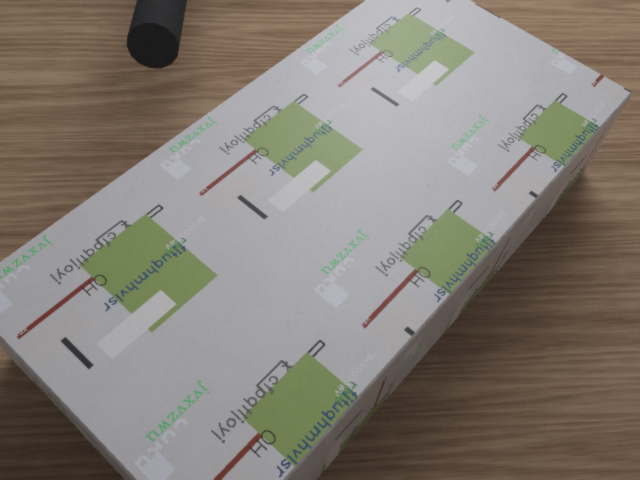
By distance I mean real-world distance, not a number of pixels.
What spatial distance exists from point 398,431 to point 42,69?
0.872 ft

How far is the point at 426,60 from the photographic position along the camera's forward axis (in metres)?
0.303

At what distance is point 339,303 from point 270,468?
0.198 ft

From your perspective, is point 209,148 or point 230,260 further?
point 209,148

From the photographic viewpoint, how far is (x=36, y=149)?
0.335 meters

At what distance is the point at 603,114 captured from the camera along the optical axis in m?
0.291

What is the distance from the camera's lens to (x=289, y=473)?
0.202 meters

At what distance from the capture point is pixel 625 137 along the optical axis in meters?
0.362

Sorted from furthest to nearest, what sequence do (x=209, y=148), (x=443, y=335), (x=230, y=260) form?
(x=443, y=335) → (x=209, y=148) → (x=230, y=260)

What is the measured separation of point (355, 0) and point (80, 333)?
0.277 m

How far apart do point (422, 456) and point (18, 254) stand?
0.169m

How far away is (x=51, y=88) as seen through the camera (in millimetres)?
358

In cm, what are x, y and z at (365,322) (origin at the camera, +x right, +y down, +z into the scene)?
(1.6, 2.8, 23.1)

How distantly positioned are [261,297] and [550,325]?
0.139 metres

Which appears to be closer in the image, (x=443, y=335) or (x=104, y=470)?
(x=104, y=470)

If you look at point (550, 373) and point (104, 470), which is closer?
point (104, 470)

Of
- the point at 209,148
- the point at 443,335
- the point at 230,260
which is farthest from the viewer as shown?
the point at 443,335

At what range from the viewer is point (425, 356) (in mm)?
287

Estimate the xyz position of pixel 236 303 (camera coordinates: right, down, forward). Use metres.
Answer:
(-0.029, 0.022, 0.232)

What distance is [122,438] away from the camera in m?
0.205

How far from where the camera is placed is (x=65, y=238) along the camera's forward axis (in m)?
0.242

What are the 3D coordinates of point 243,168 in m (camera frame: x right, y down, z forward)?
(-0.030, -0.028, 0.264)

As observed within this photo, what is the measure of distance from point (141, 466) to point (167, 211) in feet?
0.305
